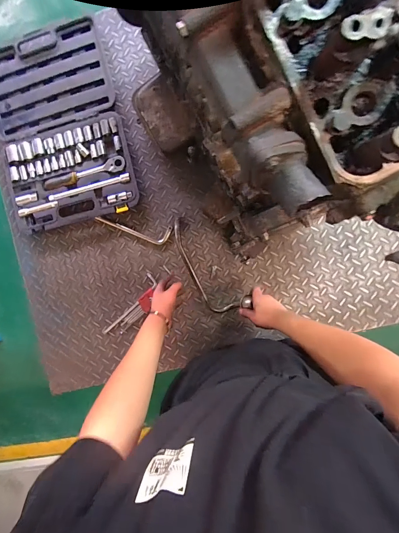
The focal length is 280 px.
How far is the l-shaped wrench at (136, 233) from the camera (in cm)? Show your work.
Edge pixels: (94, 219), (173, 230)
True size across the view ≈ 23.6 cm
Apparent size = √((173 - 94)² + (230 - 219)²) = 80 px
Depth = focal length × true size / apparent size = 280 × 23.6 / 80 = 82.6 cm
